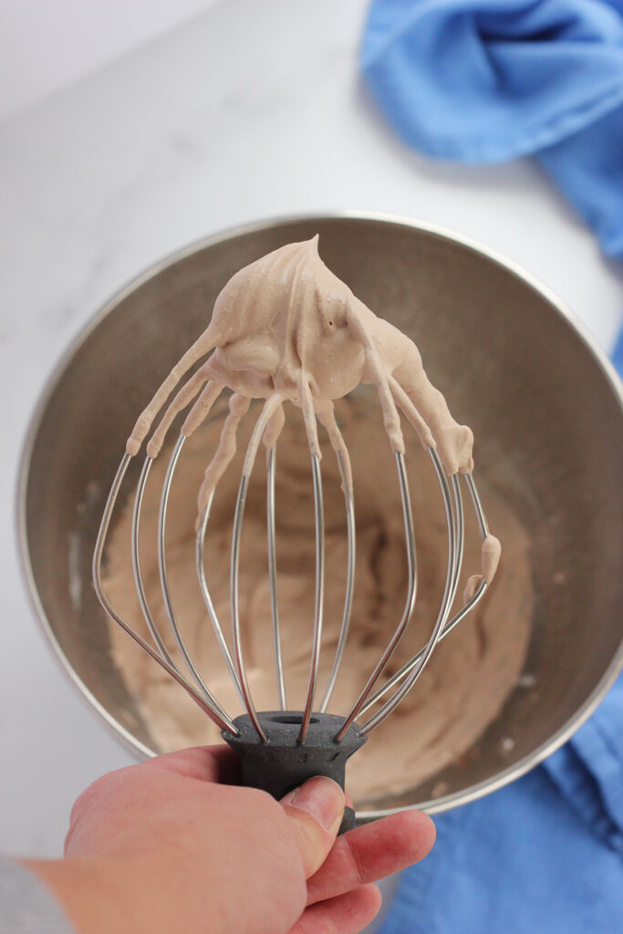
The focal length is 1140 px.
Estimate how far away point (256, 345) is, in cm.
30.1
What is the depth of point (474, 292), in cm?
44.8
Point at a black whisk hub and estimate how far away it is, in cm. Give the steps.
Location: (293, 754)
Edge pixels: (223, 738), (347, 759)
Span in pixels = sqrt((347 - 223)^2 + (759 - 738)^2) = 126 px
Actual span ≈ 3.5 cm
Distance = focal length * actual span / span in pixels = 1140 * 3.5 / 126 = 31.7 cm
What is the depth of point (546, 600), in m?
0.477
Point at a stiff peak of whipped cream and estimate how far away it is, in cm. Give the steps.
Location: (306, 371)
Edge pixels: (199, 337), (471, 432)
Span in pixels = sqrt((471 - 199)^2 + (432 - 337)^2) = 288 px
Actual span ≈ 7.6 cm
Distance = focal length * actual span / span in pixels = 1140 * 7.6 / 288 = 30.1 cm
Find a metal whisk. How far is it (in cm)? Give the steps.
Location: (285, 727)
Edge pixels: (275, 255), (346, 825)
Span in pixels = sqrt((346 - 275)^2 + (825 - 255)^2) = 574 px
Actual span ≈ 16.2 cm
Distance = focal length * actual span / span in pixels = 1140 * 16.2 / 574 = 32.2 cm
